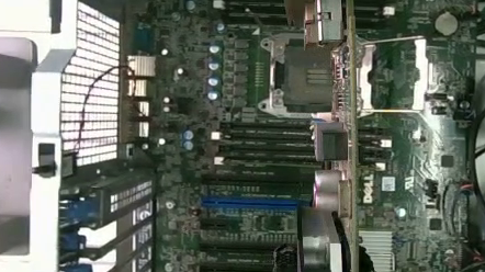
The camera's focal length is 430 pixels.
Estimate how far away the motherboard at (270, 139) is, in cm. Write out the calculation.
True size ≈ 28.9 cm
Edge pixels: (141, 139), (464, 140)
Size in the image = √((464 - 141)² + (140 - 139)²) = 323 px
Distance from the camera = focal length × true size / size in the image = 430 × 28.9 / 323 = 38.5 cm
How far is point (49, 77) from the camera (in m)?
0.239
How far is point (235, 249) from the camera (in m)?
0.392
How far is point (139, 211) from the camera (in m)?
0.356
